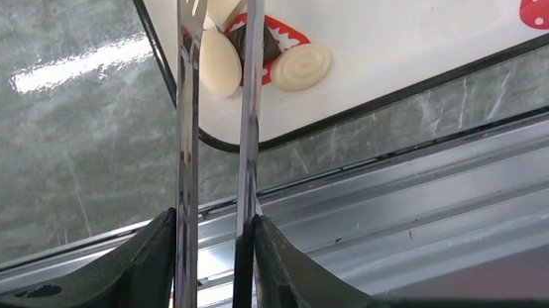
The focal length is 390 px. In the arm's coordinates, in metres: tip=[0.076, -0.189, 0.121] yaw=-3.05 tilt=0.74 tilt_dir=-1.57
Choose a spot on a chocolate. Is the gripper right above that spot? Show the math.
Chocolate: at (237, 35)
Where the gripper would land: (209, 177)
Error right in the image ~ 0.016 m
Error up in the image ~ 0.091 m
Image right, in the arm's axes = (cos(yaw), sin(yaw)) = (cos(-3.05), sin(-3.05)) = (-0.996, -0.091)
Image up, in the arm's axes = (-sin(yaw), cos(yaw)) = (0.091, -0.996)
Move = error right * image right + error up * image up = 0.016 * (-0.996, -0.091) + 0.091 * (0.091, -0.996) = (-0.008, -0.092) m
Target = tip + move = (0.076, -0.189) + (-0.008, -0.092) = (0.068, -0.281) m
Length of the move = sqrt((-0.008)**2 + (-0.092)**2) = 0.092 m
Lined up (within 0.02 m)? 0.092 >= 0.02, so no
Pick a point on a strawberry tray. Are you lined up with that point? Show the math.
Strawberry tray: at (411, 14)
Where the gripper would land: (209, 177)
Error right in the image ~ 0.127 m
Error up in the image ~ 0.108 m
Image right, in the arm's axes = (cos(yaw), sin(yaw)) = (cos(-3.05), sin(-3.05)) = (-0.996, -0.091)
Image up, in the arm's axes = (-sin(yaw), cos(yaw)) = (0.091, -0.996)
Move = error right * image right + error up * image up = 0.127 * (-0.996, -0.091) + 0.108 * (0.091, -0.996) = (-0.117, -0.119) m
Target = tip + move = (0.076, -0.189) + (-0.117, -0.119) = (-0.041, -0.308) m
Length of the move = sqrt((-0.117)**2 + (-0.119)**2) = 0.167 m
Lined up (within 0.02 m)? 0.167 >= 0.02, so no
